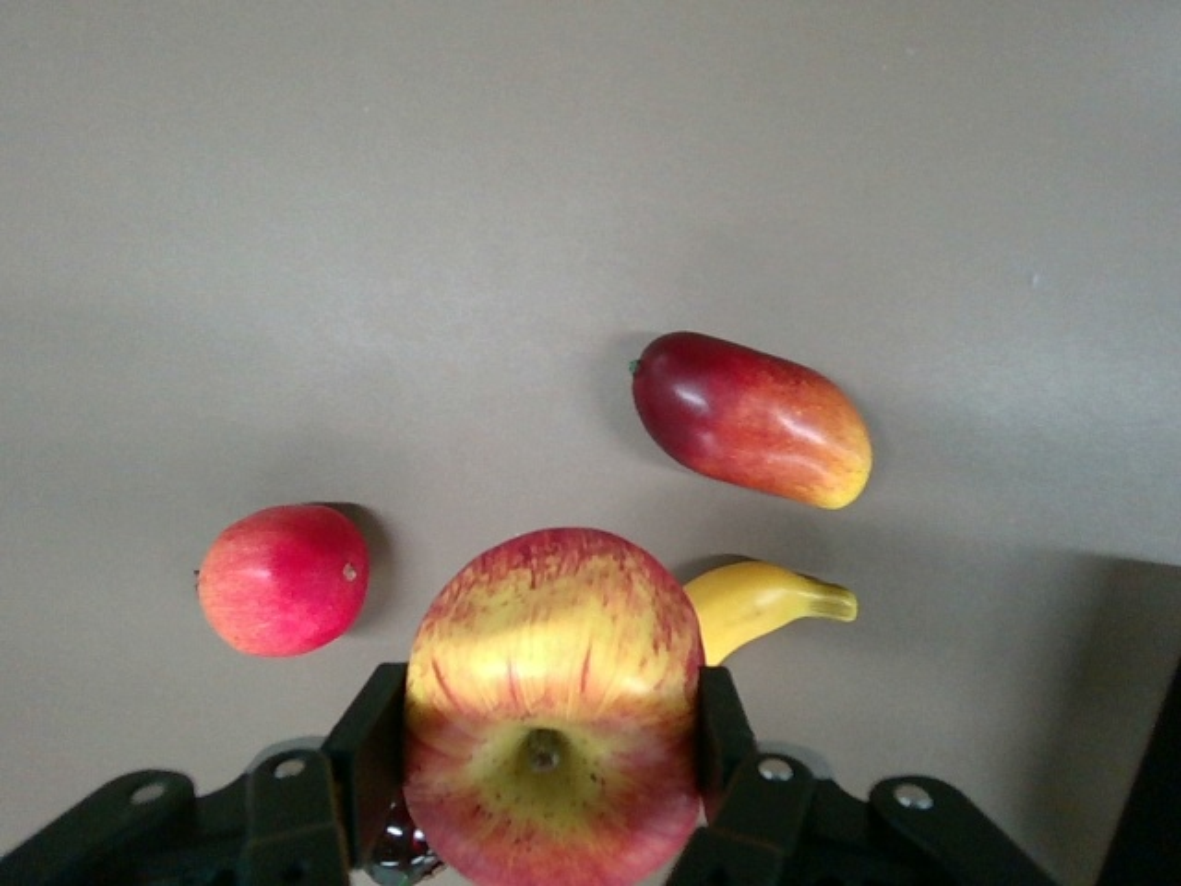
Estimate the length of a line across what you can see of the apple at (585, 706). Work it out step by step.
True size ≈ 5.6 cm
Opposite edges: (405, 706), (696, 706)
Size in the image = 696 − 405 = 291 px
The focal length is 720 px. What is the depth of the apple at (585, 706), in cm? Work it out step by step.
Distance from the camera = focal length × true size ÷ size in the image = 720 × 5.6 ÷ 291 = 13.9 cm
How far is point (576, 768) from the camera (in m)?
0.137
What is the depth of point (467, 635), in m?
0.137
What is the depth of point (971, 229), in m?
0.355
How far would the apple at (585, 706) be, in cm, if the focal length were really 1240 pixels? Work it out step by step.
Distance from the camera = focal length × true size ÷ size in the image = 1240 × 5.6 ÷ 291 = 23.9 cm
